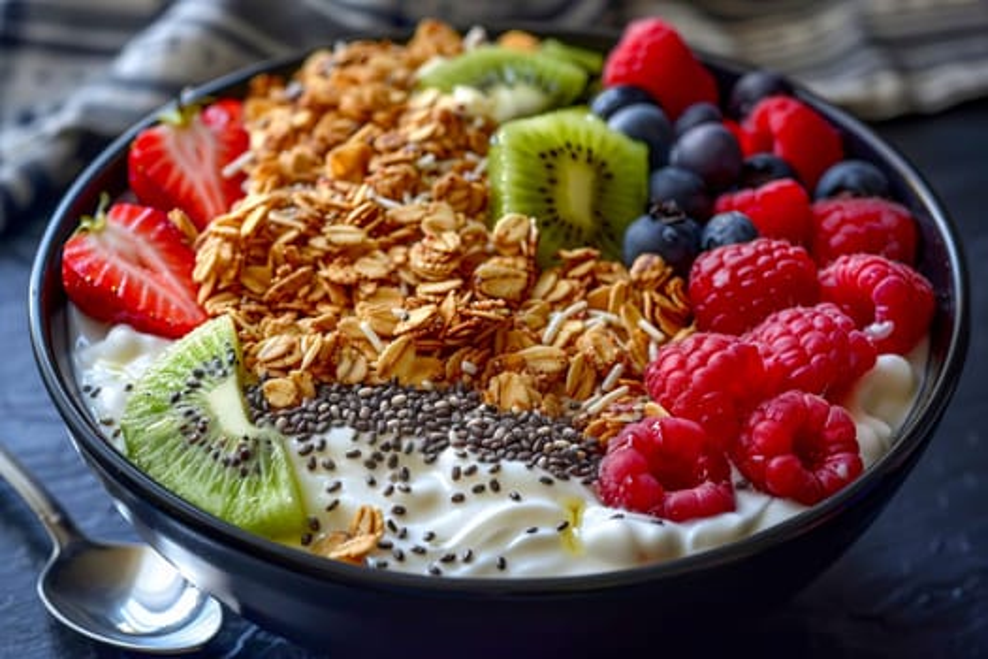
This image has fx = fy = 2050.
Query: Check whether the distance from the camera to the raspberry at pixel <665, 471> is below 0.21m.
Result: no
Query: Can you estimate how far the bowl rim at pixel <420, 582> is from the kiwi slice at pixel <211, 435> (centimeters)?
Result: Around 5.4cm, point to point.
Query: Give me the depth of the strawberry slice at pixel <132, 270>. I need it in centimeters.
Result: That's 38.2cm.
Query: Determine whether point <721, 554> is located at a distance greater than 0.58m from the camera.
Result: no
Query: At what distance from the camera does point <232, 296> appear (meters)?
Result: Point <232, 296> sits about 0.377m away.
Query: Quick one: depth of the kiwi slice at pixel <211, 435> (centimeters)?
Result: Roughly 35.0cm from the viewpoint.
